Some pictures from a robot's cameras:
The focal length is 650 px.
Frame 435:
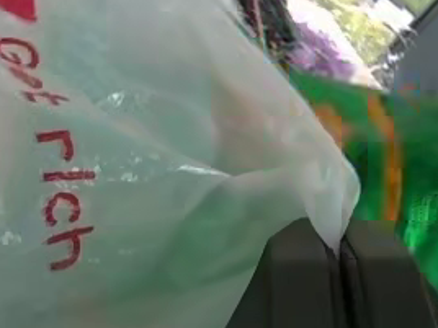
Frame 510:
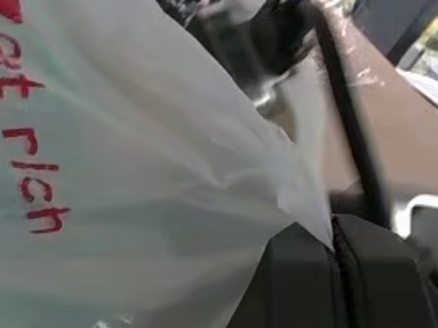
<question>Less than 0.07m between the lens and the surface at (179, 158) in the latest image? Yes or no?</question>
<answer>No.</answer>
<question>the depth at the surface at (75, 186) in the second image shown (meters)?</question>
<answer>Roughly 0.107m.</answer>
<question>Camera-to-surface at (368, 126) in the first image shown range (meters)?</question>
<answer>Around 0.119m.</answer>
